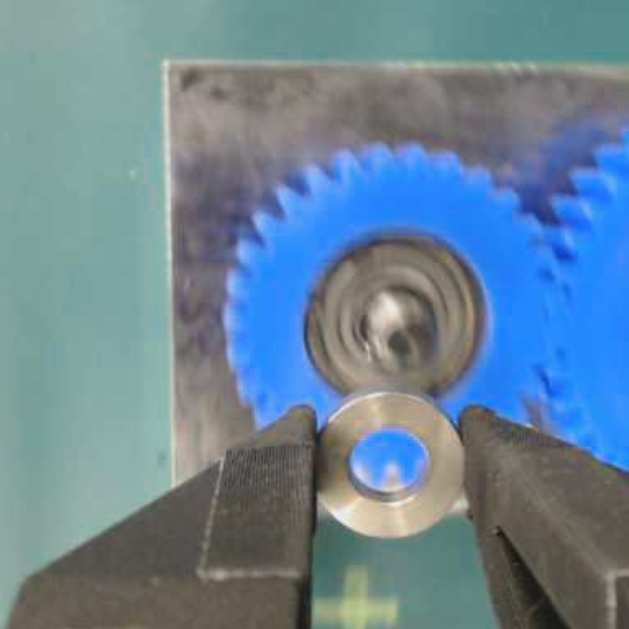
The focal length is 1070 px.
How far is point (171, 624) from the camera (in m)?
0.085
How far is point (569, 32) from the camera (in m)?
0.256
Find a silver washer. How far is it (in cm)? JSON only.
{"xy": [388, 516], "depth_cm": 16.6}
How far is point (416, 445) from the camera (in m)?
0.206
